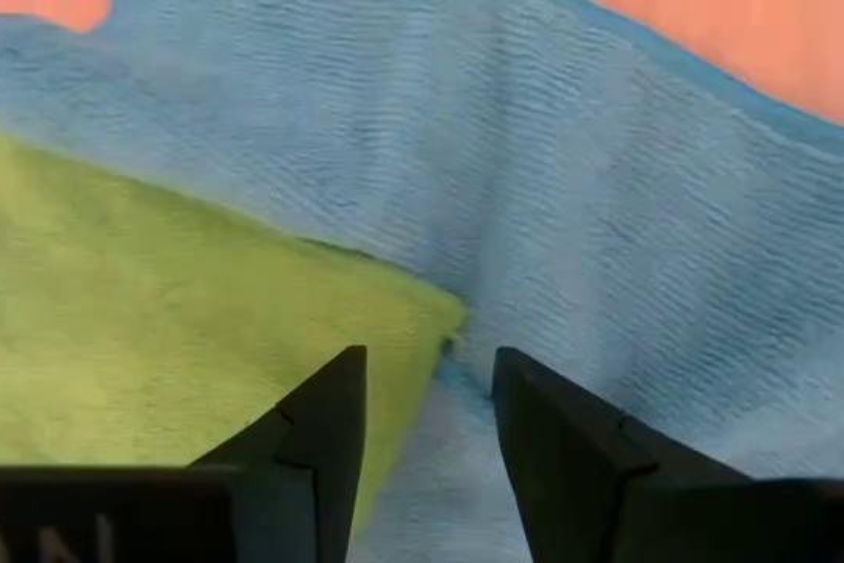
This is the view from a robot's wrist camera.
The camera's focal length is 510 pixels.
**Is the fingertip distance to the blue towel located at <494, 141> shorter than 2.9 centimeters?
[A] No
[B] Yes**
[A] No

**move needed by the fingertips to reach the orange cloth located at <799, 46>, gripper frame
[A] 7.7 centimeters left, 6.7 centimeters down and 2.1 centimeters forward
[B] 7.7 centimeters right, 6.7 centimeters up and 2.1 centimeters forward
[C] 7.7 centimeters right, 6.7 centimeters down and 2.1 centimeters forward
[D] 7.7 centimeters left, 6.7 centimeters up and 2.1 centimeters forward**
[B] 7.7 centimeters right, 6.7 centimeters up and 2.1 centimeters forward

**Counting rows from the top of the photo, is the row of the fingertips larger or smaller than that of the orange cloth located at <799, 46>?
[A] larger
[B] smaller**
[A] larger

